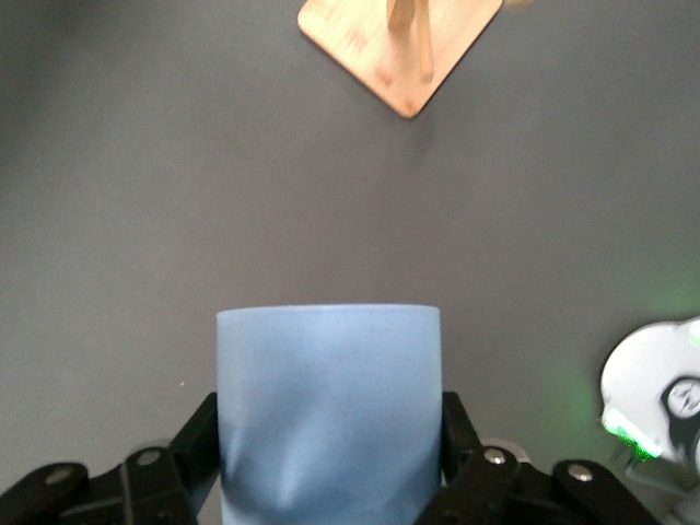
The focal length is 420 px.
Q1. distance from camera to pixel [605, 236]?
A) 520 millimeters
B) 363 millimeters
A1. A) 520 millimeters

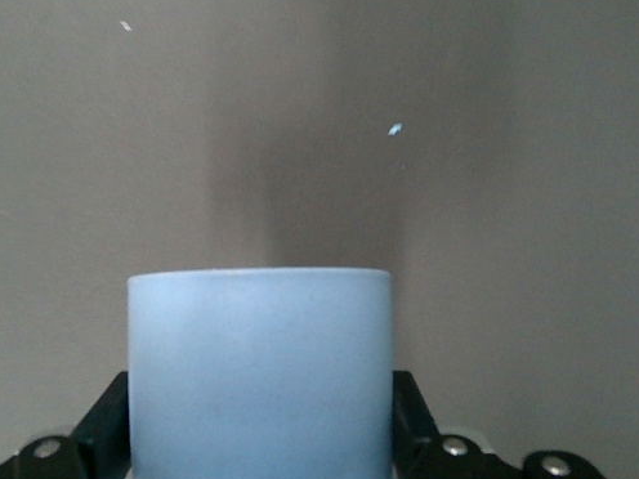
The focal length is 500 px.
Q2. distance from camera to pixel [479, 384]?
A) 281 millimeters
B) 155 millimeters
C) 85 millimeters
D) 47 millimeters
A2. A) 281 millimeters

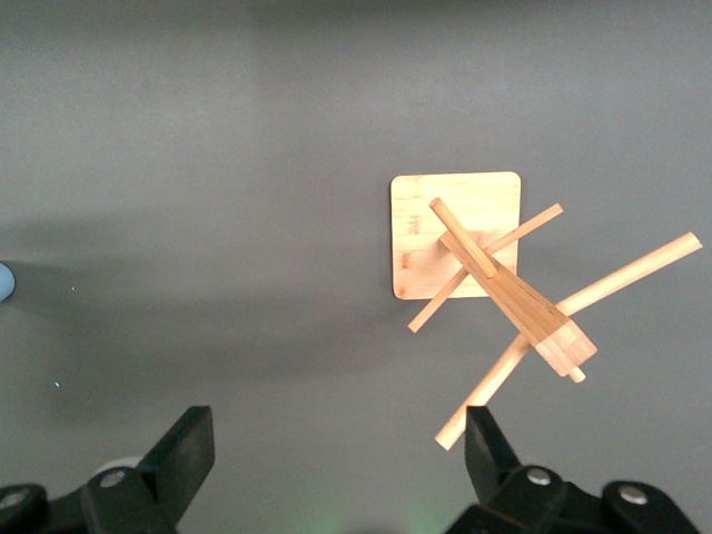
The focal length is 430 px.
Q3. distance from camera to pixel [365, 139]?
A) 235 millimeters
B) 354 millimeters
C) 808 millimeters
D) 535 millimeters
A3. D) 535 millimeters

